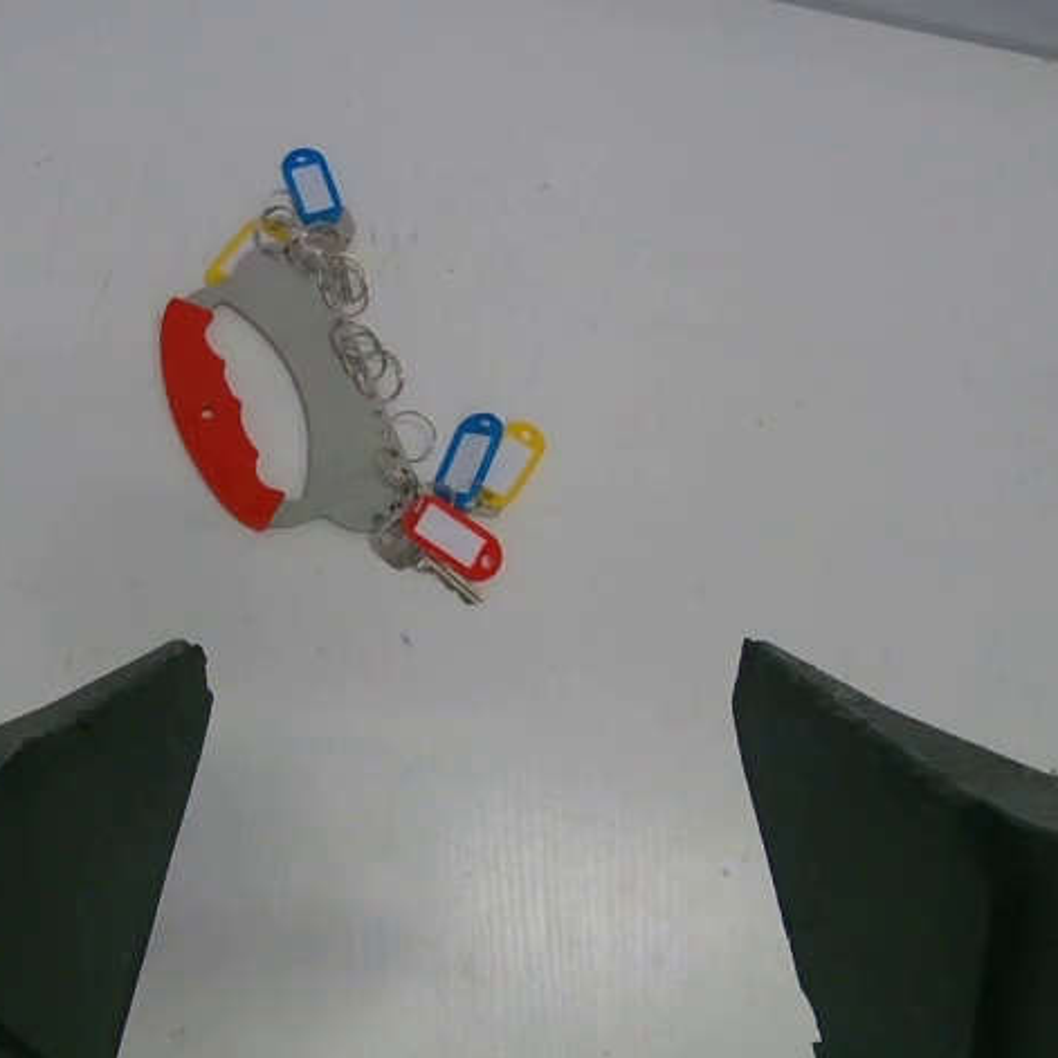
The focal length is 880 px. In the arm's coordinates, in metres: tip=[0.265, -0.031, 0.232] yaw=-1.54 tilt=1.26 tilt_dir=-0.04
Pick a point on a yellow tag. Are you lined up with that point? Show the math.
Yellow tag: pixel (524, 443)
Spot straight below the gripper: (367, 791)
Gap right in the picture ~ 0.065 m
Gap up in the picture ~ 0.158 m
Picture right, in the arm's axes = (cos(yaw), sin(yaw)) = (cos(-1.54), sin(-1.54)) = (0.031, -1.000)
Picture up, in the arm's axes = (-sin(yaw), cos(yaw)) = (1.000, 0.031)
Move = gap right * picture right + gap up * picture up = 0.065 * (0.031, -1.000) + 0.158 * (1.000, 0.031) = (0.160, -0.060) m
Goal = tip + move = (0.265, -0.031) + (0.160, -0.060) = (0.425, -0.091) m
Length of the move = sqrt(0.160**2 + (-0.060)**2) = 0.171 m
Lined up (within 0.02 m)? 0.171 >= 0.02, so no
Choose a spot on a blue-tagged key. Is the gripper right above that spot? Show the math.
Blue-tagged key: pixel (304, 167)
Spot straight below the gripper: (367, 791)
Gap right in the picture ~ -0.047 m
Gap up in the picture ~ 0.300 m
Picture right, in the arm's axes = (cos(yaw), sin(yaw)) = (cos(-1.54), sin(-1.54)) = (0.031, -1.000)
Picture up, in the arm's axes = (-sin(yaw), cos(yaw)) = (1.000, 0.031)
Move = gap right * picture right + gap up * picture up = -0.047 * (0.031, -1.000) + 0.300 * (1.000, 0.031) = (0.299, 0.056) m
Goal = tip + move = (0.265, -0.031) + (0.299, 0.056) = (0.564, 0.025) m
Length of the move = sqrt(0.299**2 + 0.056**2) = 0.304 m
Lined up (within 0.02 m)? 0.304 >= 0.02, so no
